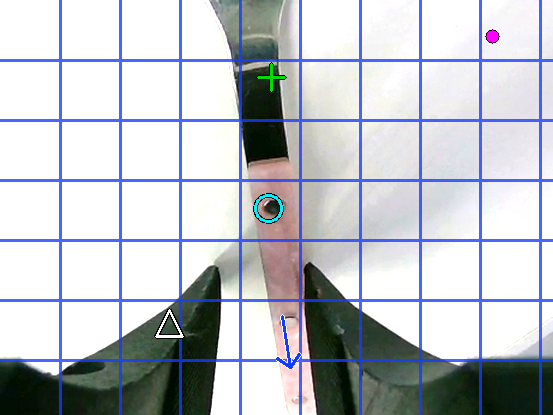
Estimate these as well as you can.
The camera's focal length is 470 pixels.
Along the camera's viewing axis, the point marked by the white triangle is 10.0 cm out.
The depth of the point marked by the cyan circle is 12.8 cm.
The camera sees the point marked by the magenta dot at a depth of 11.2 cm.
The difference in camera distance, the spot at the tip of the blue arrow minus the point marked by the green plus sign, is 4.7 cm.
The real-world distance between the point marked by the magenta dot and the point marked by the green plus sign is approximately 5.3 cm.
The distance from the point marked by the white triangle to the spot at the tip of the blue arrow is 6.9 cm.
